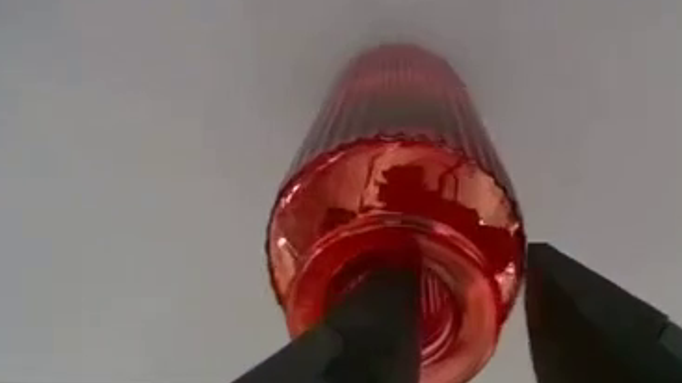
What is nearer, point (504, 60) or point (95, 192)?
point (504, 60)

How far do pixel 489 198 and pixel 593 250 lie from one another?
14.7 centimetres

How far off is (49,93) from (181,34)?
5.2cm

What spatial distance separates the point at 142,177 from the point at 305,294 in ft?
0.485

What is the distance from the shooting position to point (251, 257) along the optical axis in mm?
237

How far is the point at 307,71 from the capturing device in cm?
21.6

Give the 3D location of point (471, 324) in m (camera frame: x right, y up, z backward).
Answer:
(0.022, -0.022, -0.099)

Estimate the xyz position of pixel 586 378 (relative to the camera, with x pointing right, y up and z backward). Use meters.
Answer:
(0.031, -0.024, -0.074)

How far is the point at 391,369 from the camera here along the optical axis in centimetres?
6.8

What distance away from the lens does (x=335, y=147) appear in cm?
10.3

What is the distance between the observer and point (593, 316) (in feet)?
0.240

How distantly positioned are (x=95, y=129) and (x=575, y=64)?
0.573 feet

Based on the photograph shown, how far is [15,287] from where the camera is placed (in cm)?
24.7

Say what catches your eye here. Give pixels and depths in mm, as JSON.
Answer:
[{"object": "red ribbed vase", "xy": [394, 259], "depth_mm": 96}]

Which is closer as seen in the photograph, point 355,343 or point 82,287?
point 355,343

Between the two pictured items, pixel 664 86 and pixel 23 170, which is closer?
pixel 664 86

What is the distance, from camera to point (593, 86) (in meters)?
0.209

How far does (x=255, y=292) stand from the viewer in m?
0.241
